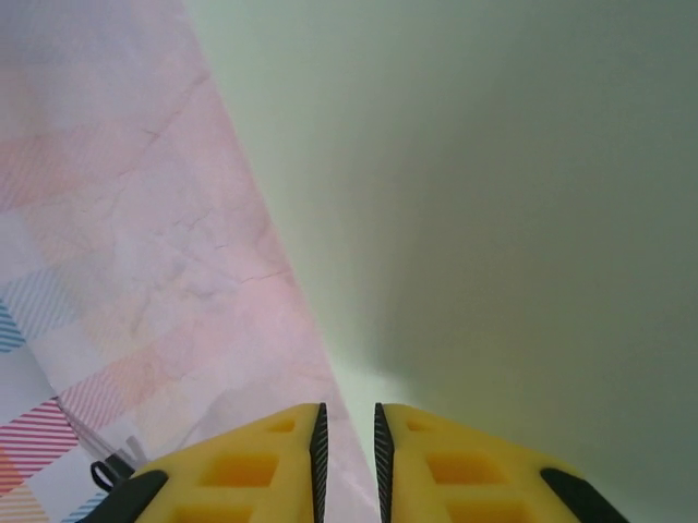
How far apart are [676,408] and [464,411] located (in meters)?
0.039

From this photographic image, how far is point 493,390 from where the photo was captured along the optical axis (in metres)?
0.086

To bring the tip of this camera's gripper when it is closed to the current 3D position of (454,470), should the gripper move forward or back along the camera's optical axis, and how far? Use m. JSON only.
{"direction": "back", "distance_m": 0.022}

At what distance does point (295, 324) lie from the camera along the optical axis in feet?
0.401

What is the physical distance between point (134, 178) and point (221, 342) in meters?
0.066

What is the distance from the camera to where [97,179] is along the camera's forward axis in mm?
170

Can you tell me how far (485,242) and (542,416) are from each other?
1.44 inches

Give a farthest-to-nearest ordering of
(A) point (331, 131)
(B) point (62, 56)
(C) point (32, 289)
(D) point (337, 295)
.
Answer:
1. (C) point (32, 289)
2. (B) point (62, 56)
3. (D) point (337, 295)
4. (A) point (331, 131)

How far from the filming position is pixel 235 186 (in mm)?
113

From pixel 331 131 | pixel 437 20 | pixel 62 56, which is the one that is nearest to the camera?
pixel 437 20

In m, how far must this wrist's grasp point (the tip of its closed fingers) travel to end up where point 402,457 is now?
0.028

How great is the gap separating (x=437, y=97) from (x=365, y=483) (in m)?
0.118

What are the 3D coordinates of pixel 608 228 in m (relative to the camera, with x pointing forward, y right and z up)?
(0.060, 0.037, 0.005)

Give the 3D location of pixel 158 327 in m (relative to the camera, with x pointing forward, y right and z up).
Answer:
(0.197, -0.085, -0.030)

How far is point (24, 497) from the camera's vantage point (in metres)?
0.586

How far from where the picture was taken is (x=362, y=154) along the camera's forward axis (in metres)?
0.082

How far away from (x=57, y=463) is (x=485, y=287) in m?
0.752

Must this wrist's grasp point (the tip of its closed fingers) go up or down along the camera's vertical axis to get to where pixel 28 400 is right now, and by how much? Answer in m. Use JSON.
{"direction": "down", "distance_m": 0.156}

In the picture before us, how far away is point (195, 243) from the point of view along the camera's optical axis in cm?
14.0

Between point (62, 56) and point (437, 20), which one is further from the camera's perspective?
point (62, 56)

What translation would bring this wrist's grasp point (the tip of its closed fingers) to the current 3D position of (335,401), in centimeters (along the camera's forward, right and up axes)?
(3.3, -0.4, -0.6)

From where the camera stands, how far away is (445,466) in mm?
70

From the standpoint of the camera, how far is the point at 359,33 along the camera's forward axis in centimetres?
7.2

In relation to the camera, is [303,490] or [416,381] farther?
[416,381]

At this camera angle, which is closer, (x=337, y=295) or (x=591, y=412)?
(x=591, y=412)

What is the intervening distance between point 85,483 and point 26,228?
1.760 feet

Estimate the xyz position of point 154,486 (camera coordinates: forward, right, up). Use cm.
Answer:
(5.9, -2.7, -3.1)
